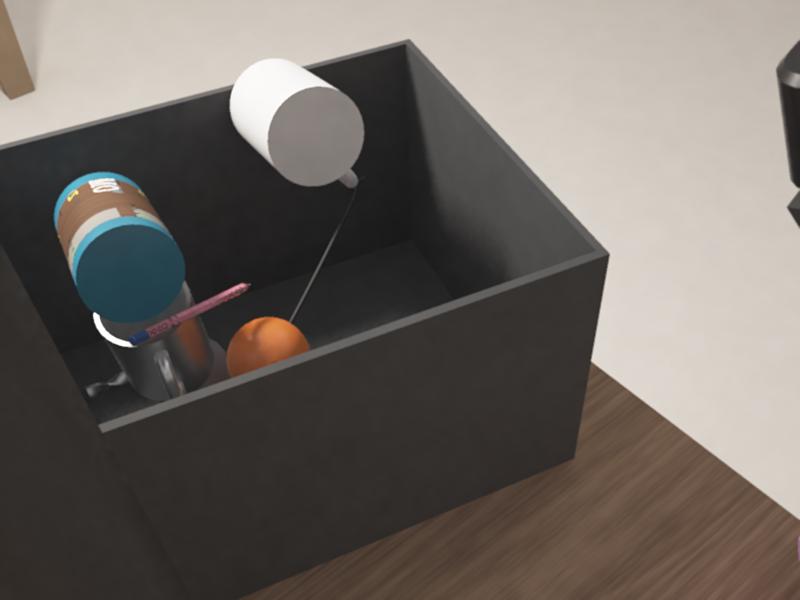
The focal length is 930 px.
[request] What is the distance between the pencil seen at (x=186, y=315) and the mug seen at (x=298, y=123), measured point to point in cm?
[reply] 15.6
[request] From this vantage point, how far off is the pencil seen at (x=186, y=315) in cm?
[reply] 64.5
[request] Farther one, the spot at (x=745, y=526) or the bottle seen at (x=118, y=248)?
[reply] spot at (x=745, y=526)
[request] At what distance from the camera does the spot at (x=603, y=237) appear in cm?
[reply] 187.9
